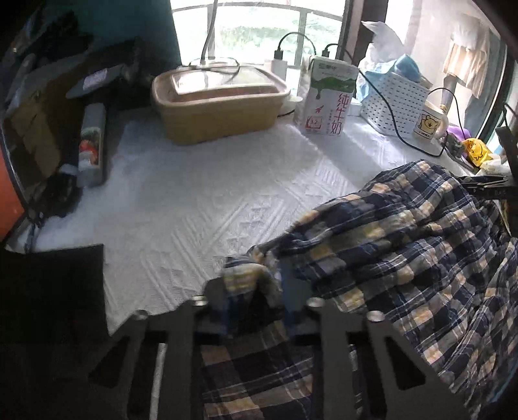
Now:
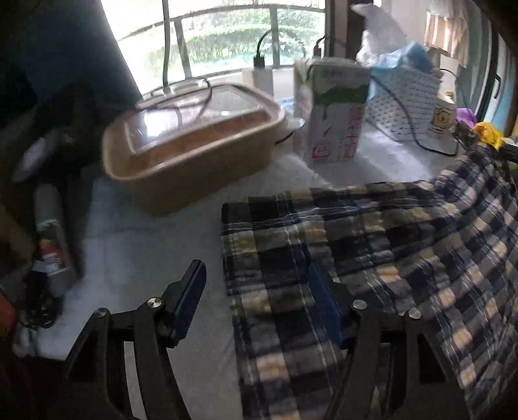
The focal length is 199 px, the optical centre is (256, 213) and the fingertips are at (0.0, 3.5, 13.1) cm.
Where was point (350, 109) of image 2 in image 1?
[338, 95]
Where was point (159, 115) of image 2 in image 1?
[198, 74]
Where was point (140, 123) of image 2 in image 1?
[183, 77]
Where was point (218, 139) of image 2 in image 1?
[238, 95]
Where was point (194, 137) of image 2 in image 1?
[222, 91]
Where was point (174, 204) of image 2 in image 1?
[194, 136]
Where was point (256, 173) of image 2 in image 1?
[261, 131]
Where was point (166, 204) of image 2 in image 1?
[189, 136]
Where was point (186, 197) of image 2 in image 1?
[205, 133]
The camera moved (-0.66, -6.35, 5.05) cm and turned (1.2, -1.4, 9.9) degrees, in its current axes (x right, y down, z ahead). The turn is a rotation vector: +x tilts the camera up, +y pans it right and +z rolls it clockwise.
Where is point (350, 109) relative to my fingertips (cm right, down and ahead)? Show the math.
Same point in image 1: (338, 95)
Lens distortion: noticeable, but triangulation still works here
Corrected for the turn = (338, 95) rotated by (-1.2, 1.4, -9.9) degrees = (321, 87)
Parallax in x = 321 - 350 = -29 px
Pixels from centre = 321 - 256 = 65 px
Depth = (focal length × move right - pixels from centre × move ahead) / parallax = (199 × (-0.66) - 65 × 5.05) / (-29) = (-131.34 - 328.25) / (-29) = -459.59 / (-29) = 15.8 cm
Right of the camera ≈ 9.1 cm
Down from the camera ≈ -10.2 cm
Offset = (right, down, depth) - fingertips = (9.1, -10.2, 15.8) - (0.0, 3.5, 13.1) = (9.1, -13.7, 2.7) cm
Would the fingertips close on that exact spot? no
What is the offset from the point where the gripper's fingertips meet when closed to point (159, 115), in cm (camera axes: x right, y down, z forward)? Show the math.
Same point in image 1: (198, 74)
Lens distortion: too large to triangulate
Depth ≈ 15.5 cm
Right of the camera ≈ -9.2 cm
Down from the camera ≈ -9.3 cm
Offset = (right, down, depth) - fingertips = (-9.2, -9.3, 15.5) - (0.0, 3.5, 13.1) = (-9.2, -12.8, 2.4) cm
Would the fingertips close on that exact spot? no
